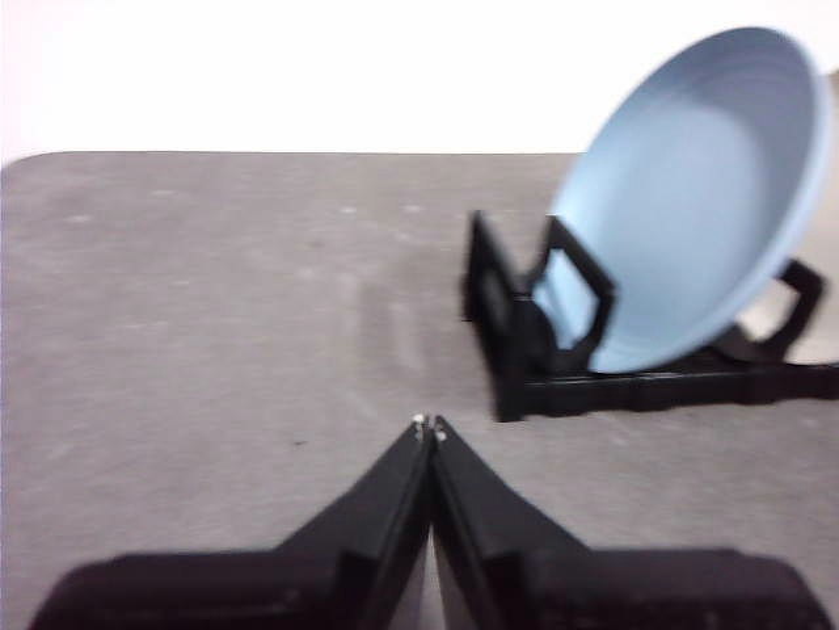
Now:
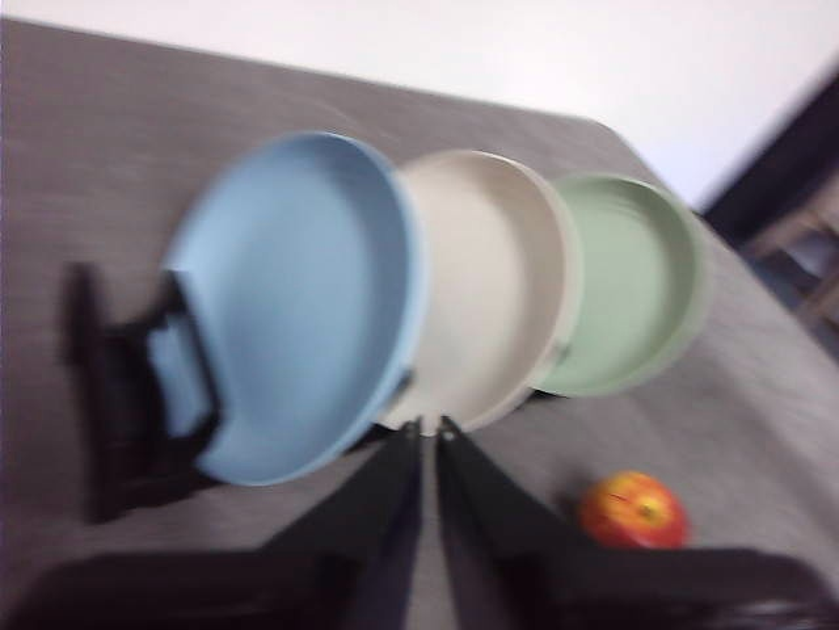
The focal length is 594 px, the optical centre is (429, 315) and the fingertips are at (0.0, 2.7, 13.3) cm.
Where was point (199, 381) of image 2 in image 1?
[585, 288]
